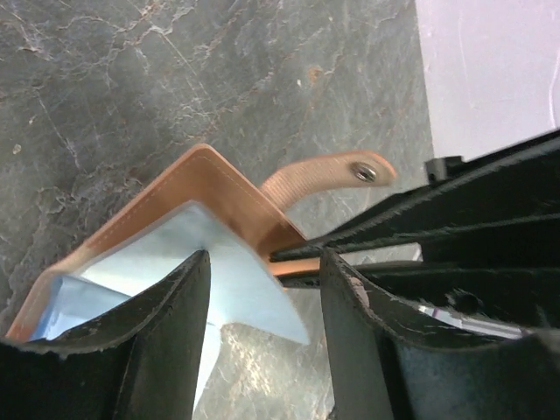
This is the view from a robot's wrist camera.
**The surface at (x=30, y=295) to the surface at (x=7, y=260), how far? Answer in cm.**
around 1.6 cm

**Tell me the distance from the camera to the surface at (x=7, y=260). Answer in cm.**
around 13.3 cm

**Does the gap between the lens and the surface at (x=215, y=24) exceed 10 cm? Reply YES or NO.**
YES

**For this photo, is the surface at (x=30, y=295) or the surface at (x=140, y=296) closer to the camera?**
the surface at (x=140, y=296)

**Roughly how much farther back than the surface at (x=449, y=311) is the surface at (x=266, y=311)? Answer in cm.**
around 5.2 cm

**depth from camera for the surface at (x=528, y=306)
Answer in cm.**
around 11.8 cm

**distance from the surface at (x=449, y=311) to the surface at (x=528, y=306)? Answer in cm.**
around 2.6 cm

